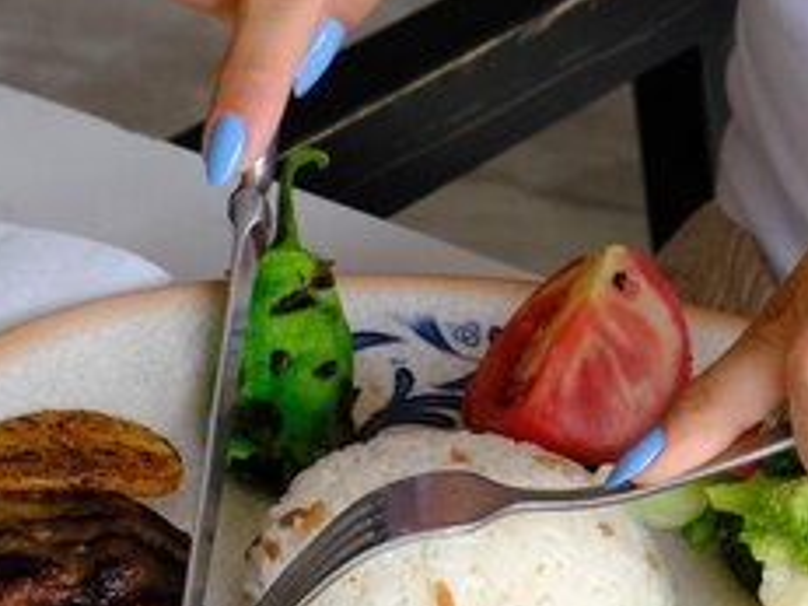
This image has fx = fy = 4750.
At what distance from the camera does the fried potato slice at (61, 453) appear? Report lengths in centimetres.
around 102.6 cm
So how far is the green grilled pepper at (292, 355) from the knife at (225, 401)? Report lengths in centimetres.
around 4.4 cm
From this vantage point, how far off is the fork? Report lengths in centimetres.
around 97.2 cm
Would you mind estimating how wide the tomato slice at (585, 359) is? Report lengths in centimetres.
around 3.9 cm
Report the depth value at the green grilled pepper. Report lengths in centimetres.
around 105.6 cm
